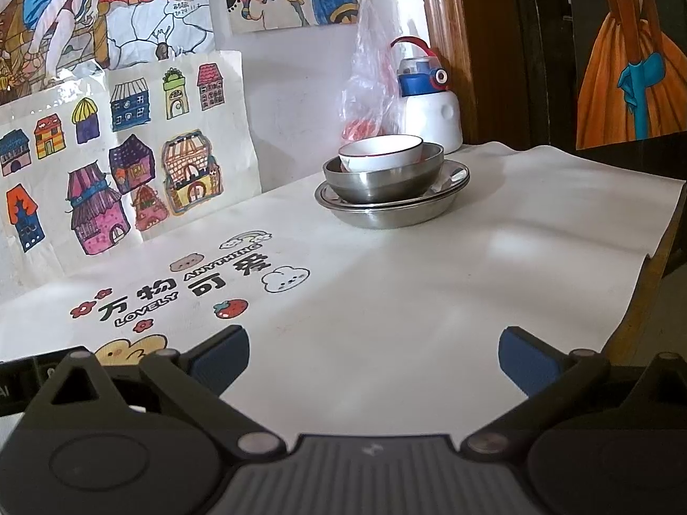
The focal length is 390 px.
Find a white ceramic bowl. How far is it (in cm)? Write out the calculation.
Location: (394, 154)
Endpoints: (341, 160), (422, 146)
Span in pixels = √((422 - 341)² + (160 - 146)²) = 82 px
True span ≈ 8.1 cm
Distance = focal length · true span / span in pixels = 390 · 8.1 / 82 = 38.5 cm
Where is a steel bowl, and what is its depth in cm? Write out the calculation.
Location: (402, 183)
Endpoints: (330, 185), (440, 168)
Span in pixels = √((440 - 330)² + (185 - 168)²) = 111 px
True span ≈ 10.8 cm
Distance = focal length · true span / span in pixels = 390 · 10.8 / 111 = 37.9 cm
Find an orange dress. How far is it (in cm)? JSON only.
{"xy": [628, 38], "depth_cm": 76.6}
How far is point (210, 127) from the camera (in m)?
0.490
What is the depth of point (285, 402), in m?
0.192
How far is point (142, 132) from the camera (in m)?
0.427
